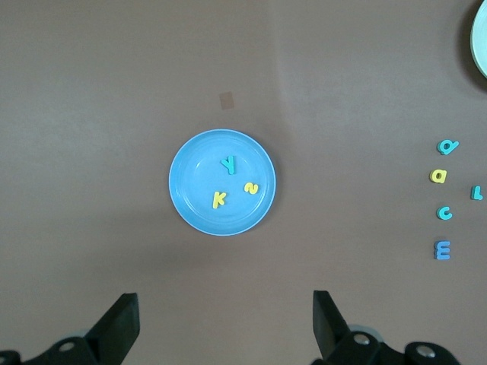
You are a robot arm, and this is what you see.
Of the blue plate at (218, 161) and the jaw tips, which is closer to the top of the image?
the blue plate at (218, 161)
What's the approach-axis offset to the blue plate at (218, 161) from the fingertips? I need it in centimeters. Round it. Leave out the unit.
40
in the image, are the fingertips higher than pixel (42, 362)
yes
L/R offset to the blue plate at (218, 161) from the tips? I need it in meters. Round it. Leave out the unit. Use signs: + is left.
0.04
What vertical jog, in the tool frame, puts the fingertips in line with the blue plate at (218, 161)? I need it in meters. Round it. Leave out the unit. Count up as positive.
0.07
